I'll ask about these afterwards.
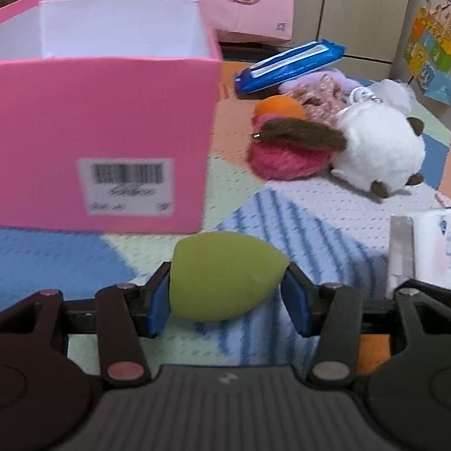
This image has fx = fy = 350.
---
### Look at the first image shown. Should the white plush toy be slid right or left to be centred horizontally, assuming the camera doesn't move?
Left

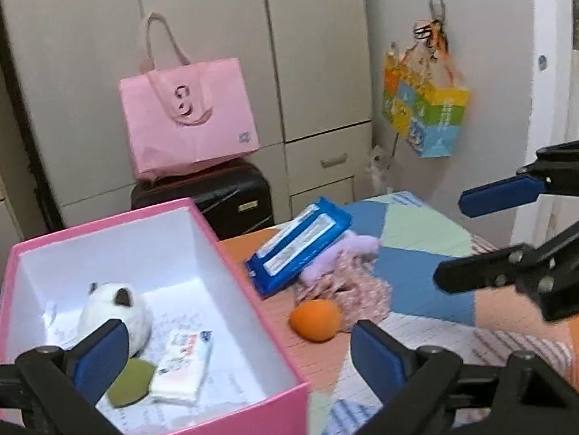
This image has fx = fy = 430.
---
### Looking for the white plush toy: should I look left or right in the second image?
Left

